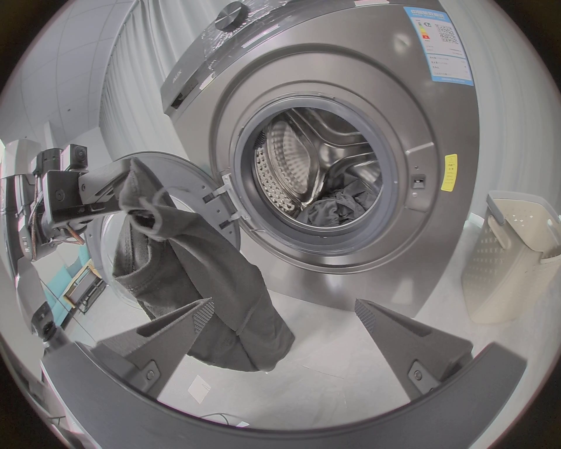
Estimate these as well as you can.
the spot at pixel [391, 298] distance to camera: 0.337 m
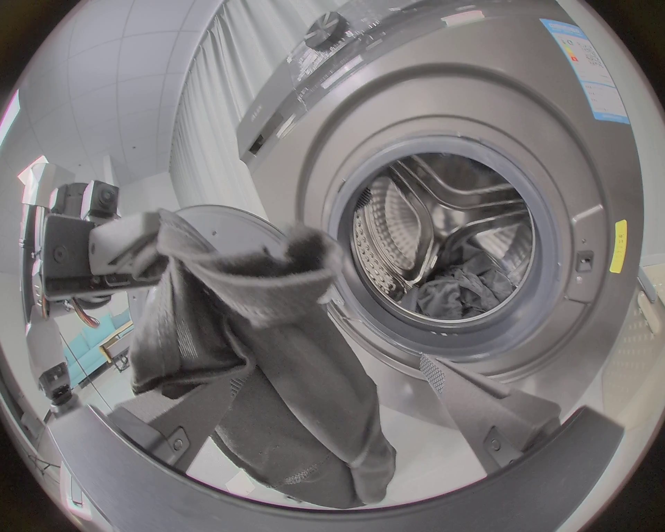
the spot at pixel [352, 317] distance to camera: 0.368 m
